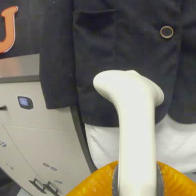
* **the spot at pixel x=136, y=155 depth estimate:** 10.4 cm.
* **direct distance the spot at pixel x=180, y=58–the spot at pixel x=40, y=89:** 29.2 cm.
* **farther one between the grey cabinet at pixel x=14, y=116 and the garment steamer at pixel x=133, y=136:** The grey cabinet.
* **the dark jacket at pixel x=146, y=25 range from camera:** 24.3 cm.
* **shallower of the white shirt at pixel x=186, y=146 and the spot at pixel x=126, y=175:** The spot at pixel x=126, y=175.
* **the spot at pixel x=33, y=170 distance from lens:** 55.2 cm.
